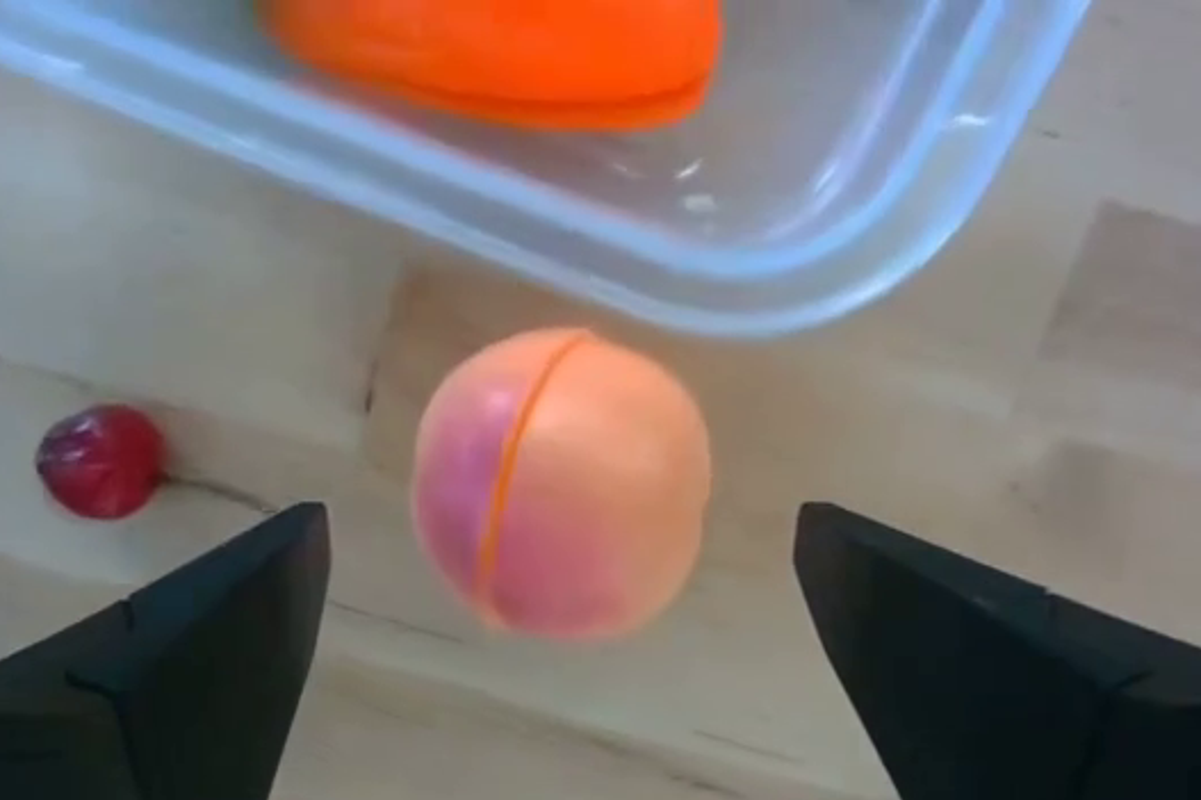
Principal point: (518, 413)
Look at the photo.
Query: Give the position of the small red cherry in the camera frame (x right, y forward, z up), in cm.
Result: -8.0, 14.4, -0.8
